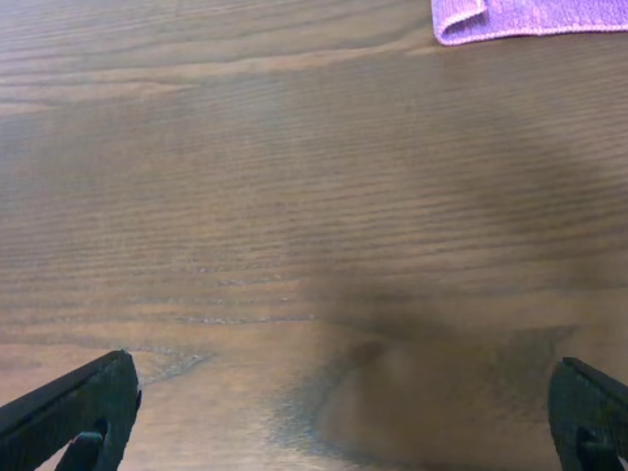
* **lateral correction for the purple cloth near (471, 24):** right
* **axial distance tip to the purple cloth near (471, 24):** 22.5 cm
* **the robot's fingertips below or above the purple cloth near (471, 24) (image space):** below
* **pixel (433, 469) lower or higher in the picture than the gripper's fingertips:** lower
